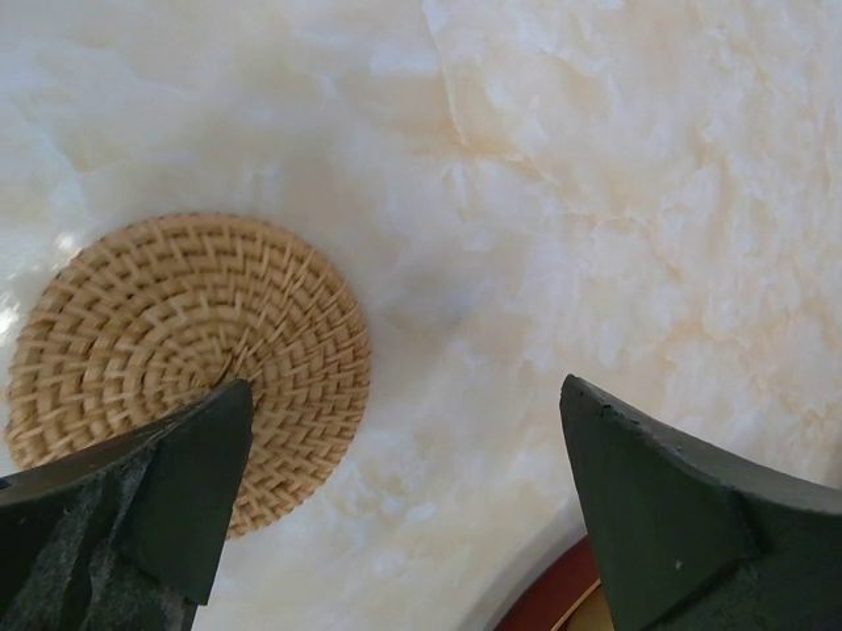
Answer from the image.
<question>Were the photo reflected across its horizontal midline, where would the woven coaster near <184, 355> end up, left or right?</question>
<answer>left</answer>
<question>To centre the woven coaster near <184, 355> in the photo, should the camera be panned left or right?</question>
<answer>left</answer>
<question>If a spotlight crossed the photo starting at the right edge, would it light the red tray near <553, 598> after or before lighting the centre?</question>
<answer>before</answer>
<question>Would the red tray near <553, 598> be right of centre in a horizontally flipped copy of this image?</question>
<answer>no</answer>
